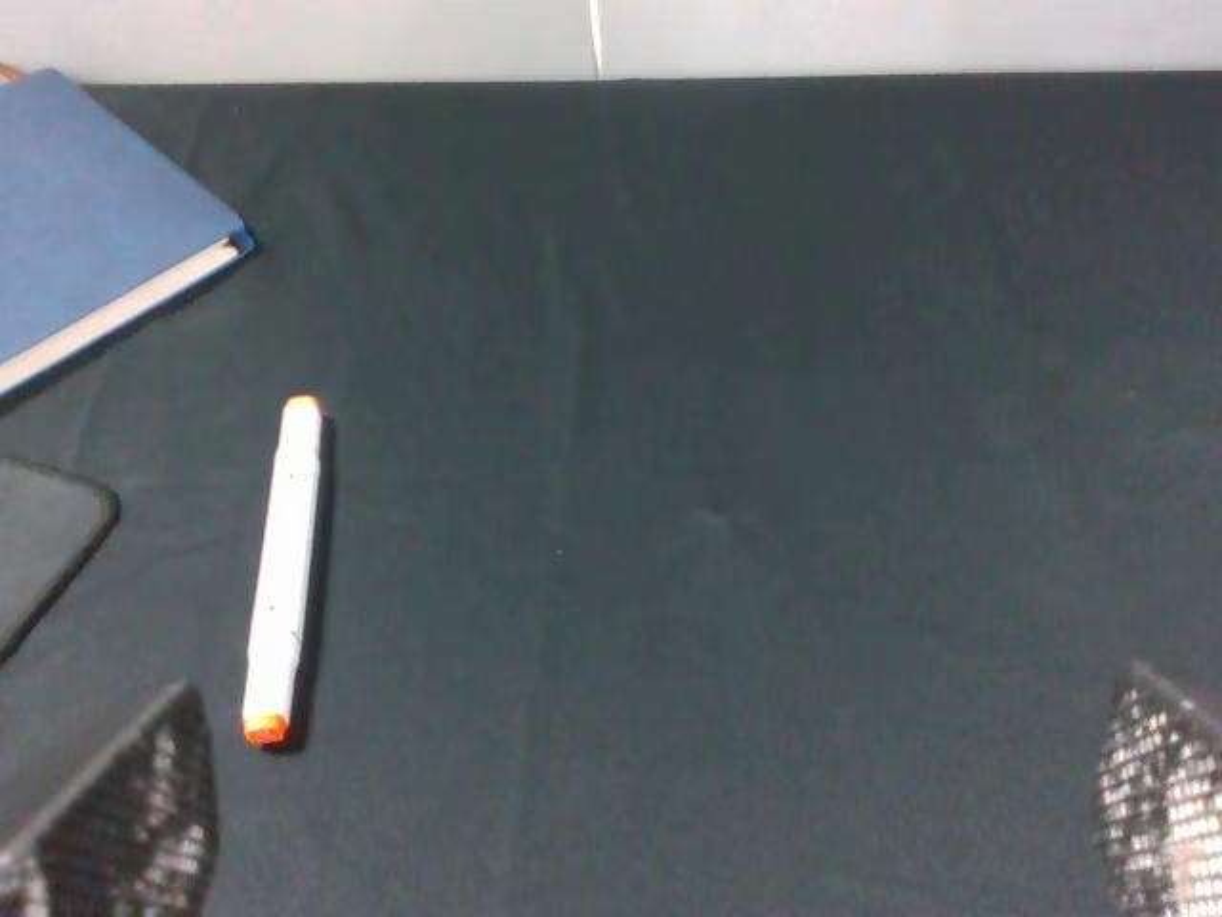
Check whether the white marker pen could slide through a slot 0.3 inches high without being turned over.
No
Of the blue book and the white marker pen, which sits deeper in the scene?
blue book
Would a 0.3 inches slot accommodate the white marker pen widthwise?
No
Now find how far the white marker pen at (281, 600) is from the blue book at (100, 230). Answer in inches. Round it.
10
